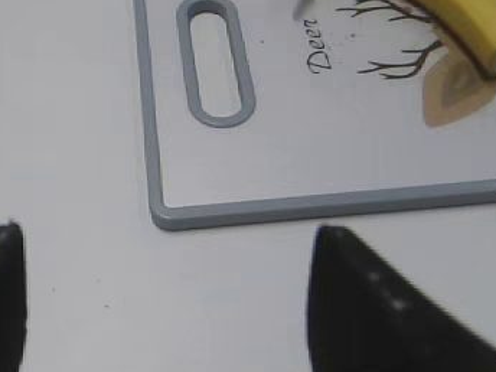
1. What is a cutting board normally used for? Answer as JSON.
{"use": "chopping and slicing food"}
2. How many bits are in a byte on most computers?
Eight bits
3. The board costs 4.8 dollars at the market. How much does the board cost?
4.8 dollars
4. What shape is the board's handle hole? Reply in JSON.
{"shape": "elongated oval with rounded ends"}
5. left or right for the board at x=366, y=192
right
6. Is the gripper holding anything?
No, nothing can be seen held between the two dark gripper fingers.
